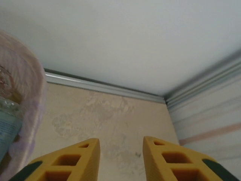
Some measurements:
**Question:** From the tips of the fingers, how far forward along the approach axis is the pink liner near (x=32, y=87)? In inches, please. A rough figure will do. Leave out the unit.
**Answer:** 5

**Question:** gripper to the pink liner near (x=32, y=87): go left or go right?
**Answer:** left

